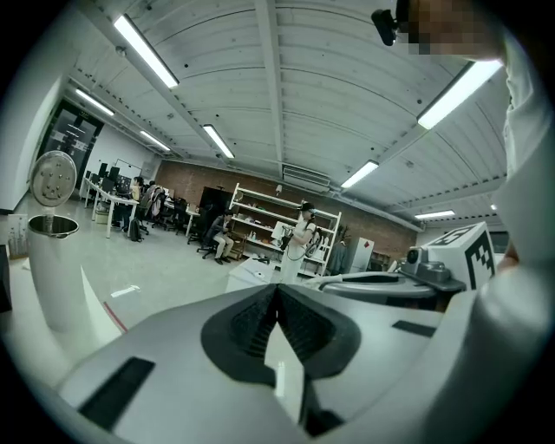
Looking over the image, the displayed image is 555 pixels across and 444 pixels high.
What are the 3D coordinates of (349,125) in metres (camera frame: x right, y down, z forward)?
(1.101, -1.456, 1.570)

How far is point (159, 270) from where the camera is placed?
1490 millimetres

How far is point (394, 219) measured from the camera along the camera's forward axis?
11.895ft

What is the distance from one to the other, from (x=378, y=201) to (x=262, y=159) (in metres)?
3.923

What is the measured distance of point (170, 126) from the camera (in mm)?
2457

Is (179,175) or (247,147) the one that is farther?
(179,175)

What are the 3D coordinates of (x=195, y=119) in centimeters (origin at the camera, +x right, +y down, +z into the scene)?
(-178.8, -226.8, 219.0)

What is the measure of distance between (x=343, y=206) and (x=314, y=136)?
2.553 meters

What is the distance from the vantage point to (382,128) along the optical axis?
4.393 feet

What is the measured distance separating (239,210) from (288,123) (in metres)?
2.772

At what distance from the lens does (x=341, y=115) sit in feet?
4.778

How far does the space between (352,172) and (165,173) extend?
6.282 metres

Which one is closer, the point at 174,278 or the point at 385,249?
the point at 174,278

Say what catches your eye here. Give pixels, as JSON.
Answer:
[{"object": "kettle", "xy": [52, 272]}]

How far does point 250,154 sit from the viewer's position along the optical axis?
3485mm

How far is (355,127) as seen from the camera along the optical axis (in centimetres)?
155.0

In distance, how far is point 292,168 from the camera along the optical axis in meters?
3.322
